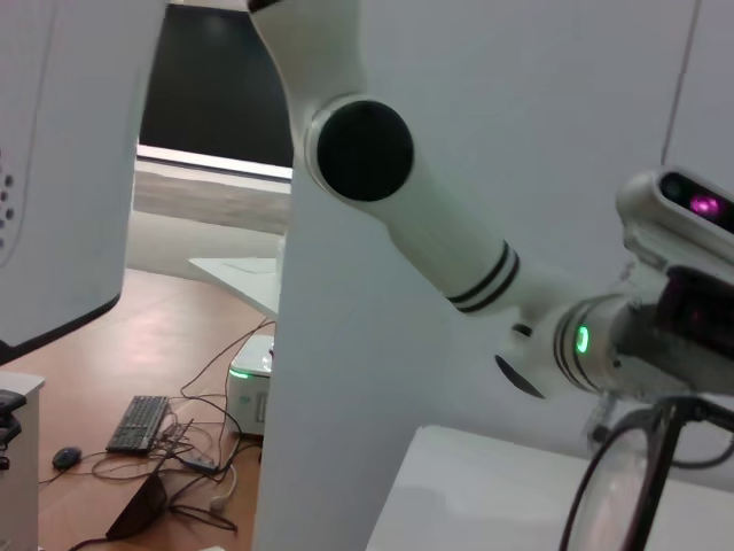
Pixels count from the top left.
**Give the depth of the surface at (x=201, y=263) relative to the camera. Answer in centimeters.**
approximately 103.3 centimeters

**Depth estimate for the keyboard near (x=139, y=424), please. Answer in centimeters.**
approximately 156.1 centimeters

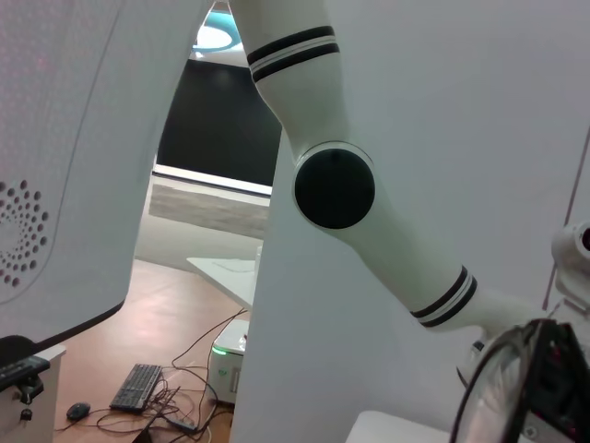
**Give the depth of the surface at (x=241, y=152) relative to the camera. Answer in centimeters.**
approximately 244.1 centimeters

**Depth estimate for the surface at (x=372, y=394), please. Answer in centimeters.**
approximately 68.8 centimeters

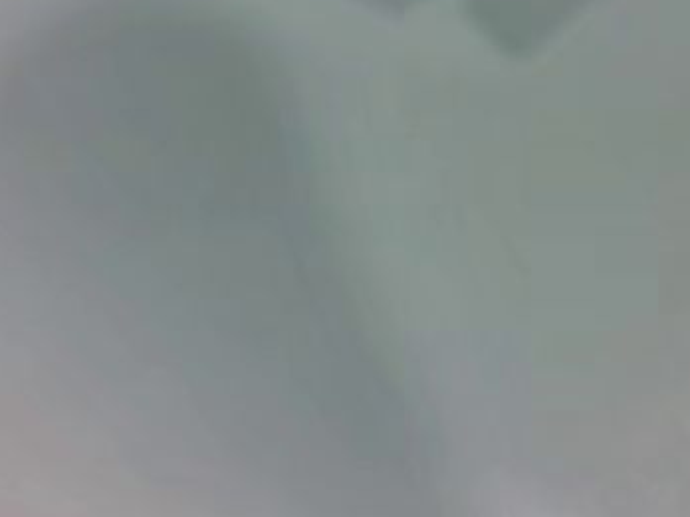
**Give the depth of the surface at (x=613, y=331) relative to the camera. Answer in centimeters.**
approximately 22.0 centimeters

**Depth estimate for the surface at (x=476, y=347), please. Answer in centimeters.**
approximately 22.6 centimeters

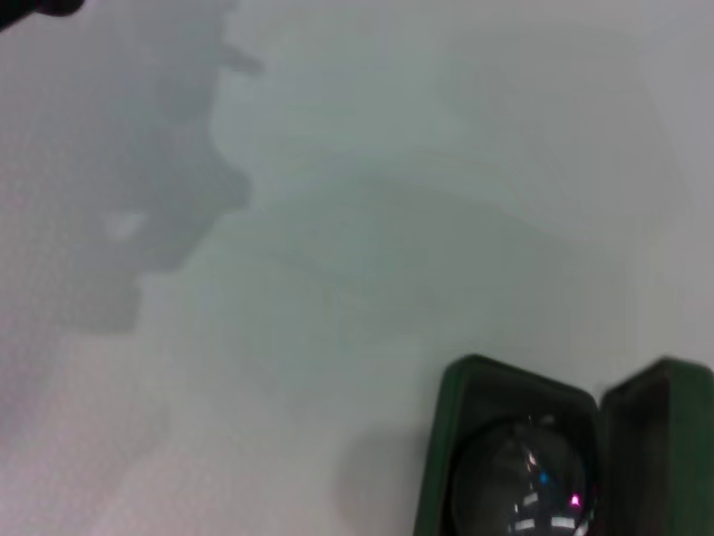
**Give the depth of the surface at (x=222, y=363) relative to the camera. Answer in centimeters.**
approximately 25.2 centimeters

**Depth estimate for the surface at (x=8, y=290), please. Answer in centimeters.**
approximately 23.4 centimeters

